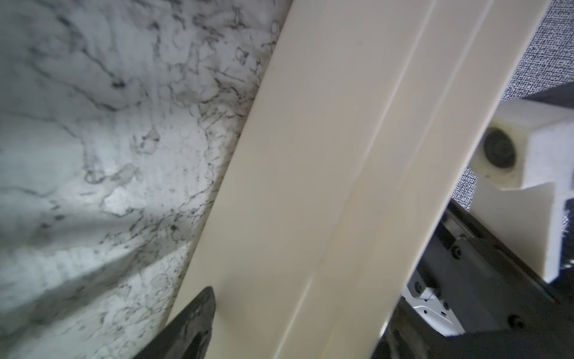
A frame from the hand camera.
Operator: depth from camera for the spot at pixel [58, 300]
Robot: ~6.6 cm
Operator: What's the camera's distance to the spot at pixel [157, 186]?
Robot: ~7.7 cm
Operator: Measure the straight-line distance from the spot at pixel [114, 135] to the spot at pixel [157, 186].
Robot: ~2.2 cm
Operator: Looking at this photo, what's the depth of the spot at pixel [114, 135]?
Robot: ~6.1 cm
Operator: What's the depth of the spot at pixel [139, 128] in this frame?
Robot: ~6.5 cm
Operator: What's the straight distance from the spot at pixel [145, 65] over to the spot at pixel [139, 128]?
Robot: ~1.8 cm
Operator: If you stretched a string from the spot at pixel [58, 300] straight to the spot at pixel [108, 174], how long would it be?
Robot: ~4.3 cm
